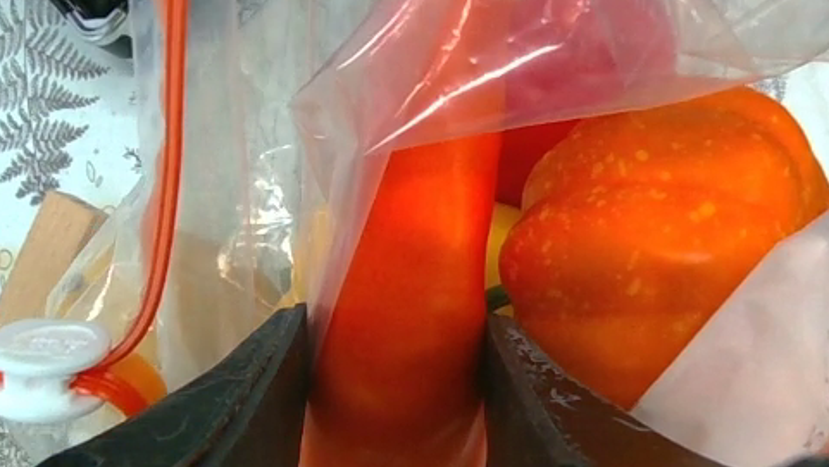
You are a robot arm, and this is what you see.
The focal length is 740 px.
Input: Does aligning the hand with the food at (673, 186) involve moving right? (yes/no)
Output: yes
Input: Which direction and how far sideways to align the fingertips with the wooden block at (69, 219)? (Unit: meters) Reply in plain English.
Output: To be in line with the wooden block at (69, 219), the fingertips should slide 0.13 m left.
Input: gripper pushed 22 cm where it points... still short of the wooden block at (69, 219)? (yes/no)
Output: no
